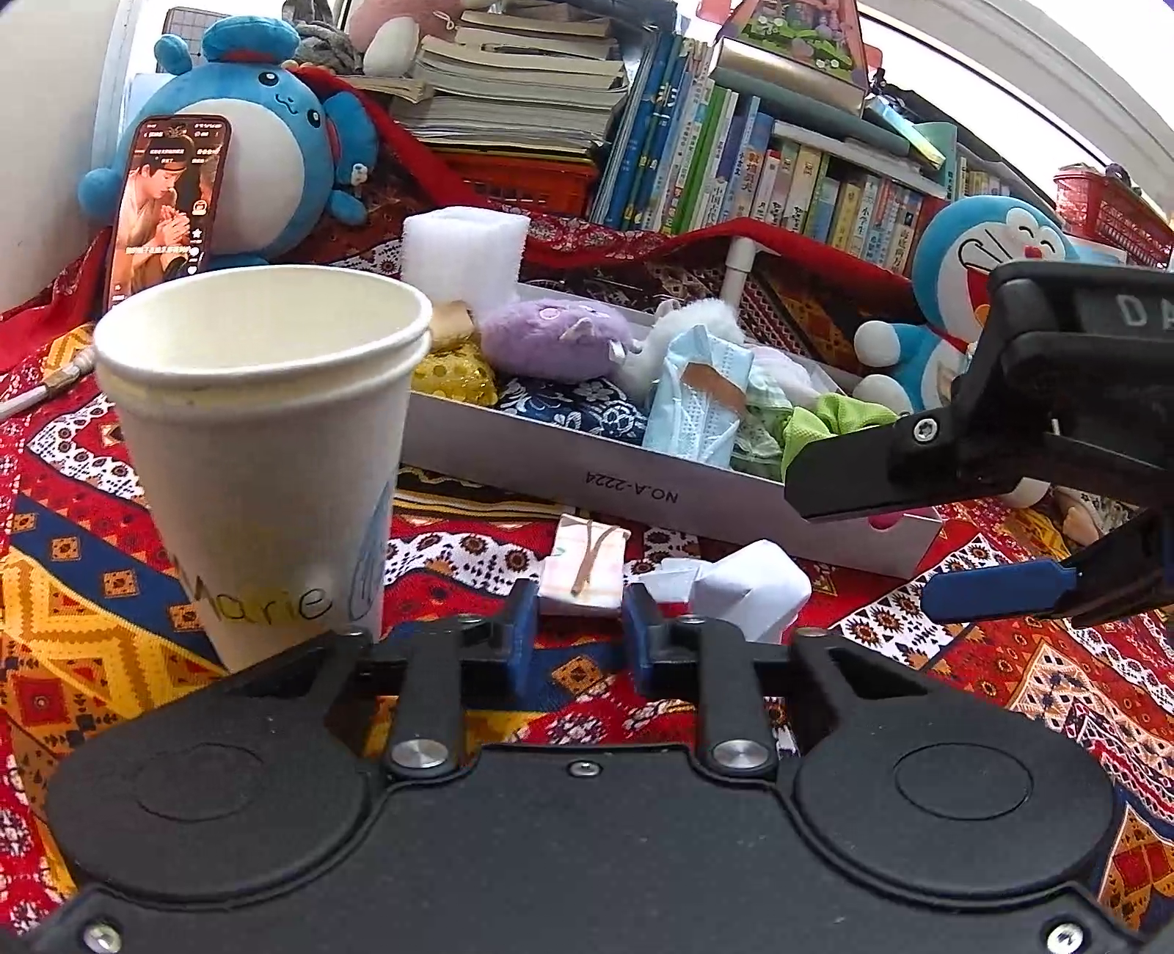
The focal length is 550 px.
**Question:** Estimate the camera-relative 3D coordinates of the blue plush. Units: cm. Axes: x right, y down, z forward.
**Answer:** (-23.8, -25.3, 32.6)

**Question:** Express the location of the phone relative to the camera as a 3D vector in cm, with the axes being x right, y down, z forward.
**Answer:** (-28.7, -17.8, 26.7)

**Question:** x, y, z in cm of the crumpled white tissue relative to the camera (x right, y down, z forward)?
**Answer:** (4.7, 3.7, 15.5)

**Question:** Relative to the camera, where is the small folded cloth packet? Axes are x right, y down, z forward; units are cm.
**Answer:** (0.1, 3.3, 17.4)

